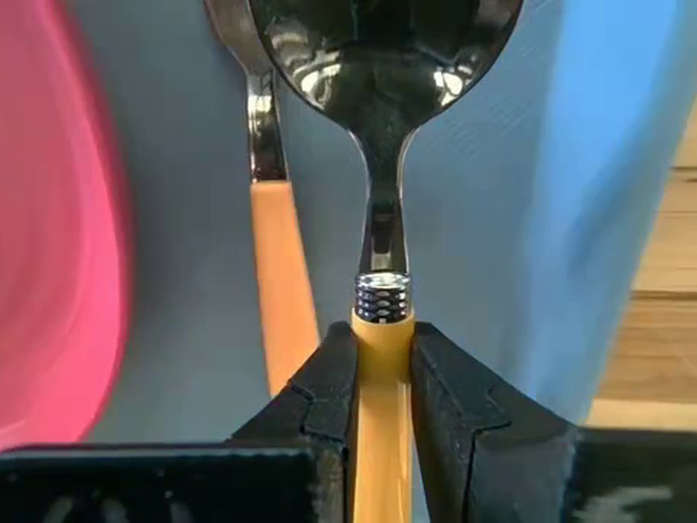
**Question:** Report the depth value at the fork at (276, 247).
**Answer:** Approximately 0.123 metres

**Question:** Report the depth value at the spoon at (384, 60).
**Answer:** Approximately 0.081 metres

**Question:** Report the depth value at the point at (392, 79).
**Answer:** Approximately 0.082 metres

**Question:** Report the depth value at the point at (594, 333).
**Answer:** Approximately 0.121 metres

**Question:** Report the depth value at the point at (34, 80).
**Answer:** Approximately 0.117 metres

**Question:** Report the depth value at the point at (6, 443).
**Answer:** Approximately 0.153 metres

